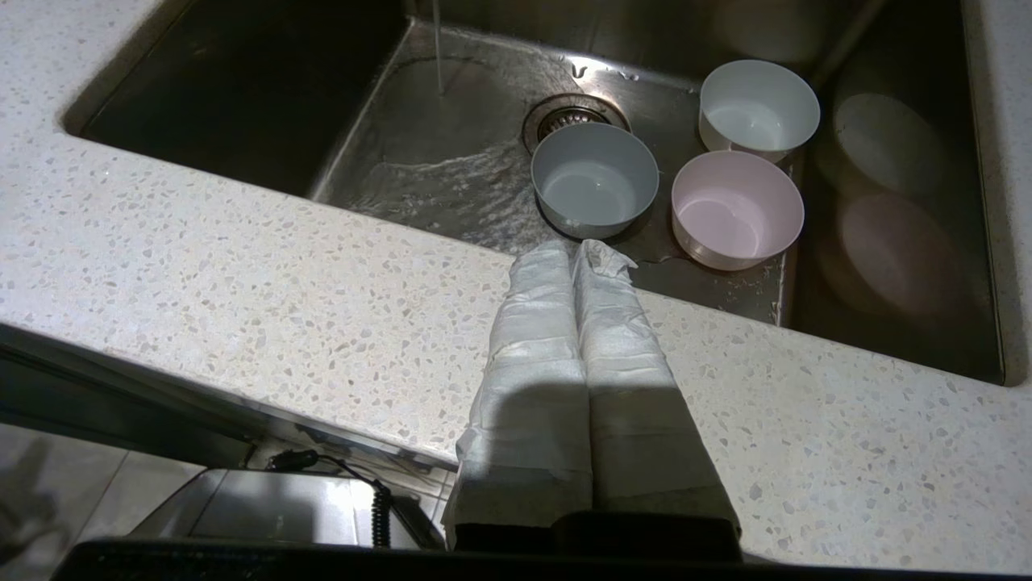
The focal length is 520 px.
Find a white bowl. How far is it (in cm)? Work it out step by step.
Pixel: (757, 107)
Edge pixels: (699, 98), (819, 121)
Span in pixels = √((819 − 699)² + (121 − 98)²) = 122 px
Real span ≈ 12.4 cm
Depth = focal length × real span / span in pixels = 520 × 12.4 / 122 = 52.9 cm
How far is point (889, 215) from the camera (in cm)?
38.2
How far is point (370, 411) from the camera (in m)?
0.217
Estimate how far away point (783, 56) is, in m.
0.555
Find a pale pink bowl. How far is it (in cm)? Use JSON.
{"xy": [738, 209], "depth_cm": 53.2}
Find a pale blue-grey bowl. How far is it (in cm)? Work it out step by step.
Pixel: (595, 180)
Edge pixels: (538, 201), (652, 156)
Span in pixels = √((652 − 538)² + (201 − 156)²) = 123 px
Real span ≈ 12.1 cm
Depth = focal length × real span / span in pixels = 520 × 12.1 / 123 = 51.2 cm
